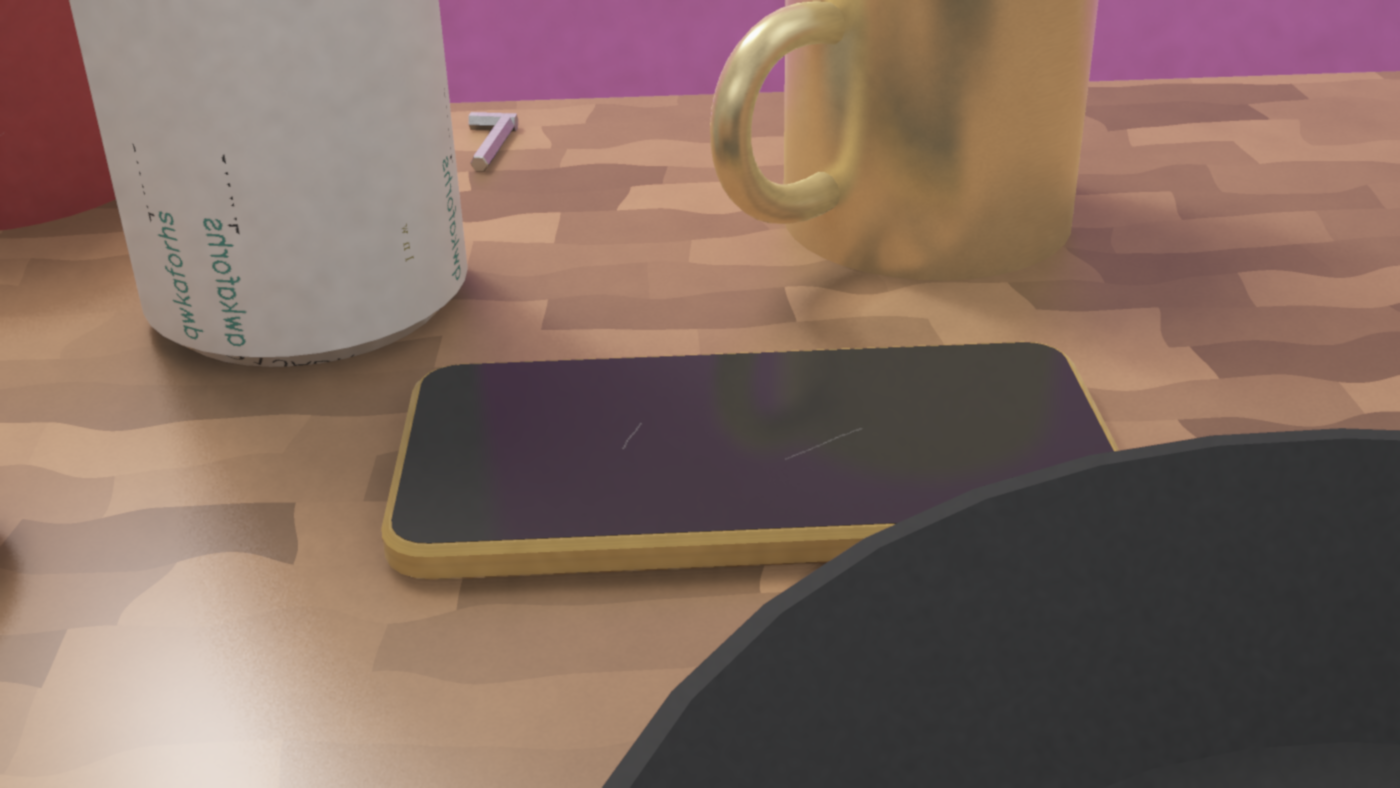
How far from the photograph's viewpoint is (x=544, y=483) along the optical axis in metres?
0.295

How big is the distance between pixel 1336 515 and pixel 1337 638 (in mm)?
19

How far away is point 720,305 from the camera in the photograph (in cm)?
37.5

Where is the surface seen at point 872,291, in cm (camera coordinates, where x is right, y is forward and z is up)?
(4.3, 38.0, 2.6)

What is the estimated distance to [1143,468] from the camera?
0.232 m

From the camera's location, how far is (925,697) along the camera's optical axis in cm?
21.6

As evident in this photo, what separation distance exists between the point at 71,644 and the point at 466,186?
0.207m

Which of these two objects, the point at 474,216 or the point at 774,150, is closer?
the point at 474,216

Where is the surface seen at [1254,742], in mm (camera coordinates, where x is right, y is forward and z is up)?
(86, 236, -54)

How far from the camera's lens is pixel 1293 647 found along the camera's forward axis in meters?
0.236

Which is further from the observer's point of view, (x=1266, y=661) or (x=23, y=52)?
(x=23, y=52)

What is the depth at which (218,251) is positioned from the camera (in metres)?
0.331

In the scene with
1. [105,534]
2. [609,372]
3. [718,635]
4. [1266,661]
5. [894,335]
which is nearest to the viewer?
[1266,661]

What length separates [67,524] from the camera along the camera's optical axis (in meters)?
0.300

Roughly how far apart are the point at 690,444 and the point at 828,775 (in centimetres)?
11.2

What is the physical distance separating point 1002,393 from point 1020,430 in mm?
15

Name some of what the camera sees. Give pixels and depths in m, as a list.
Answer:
- mug (915, 130): 0.365 m
- hex key (495, 137): 0.461 m

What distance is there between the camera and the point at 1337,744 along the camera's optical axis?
236 millimetres
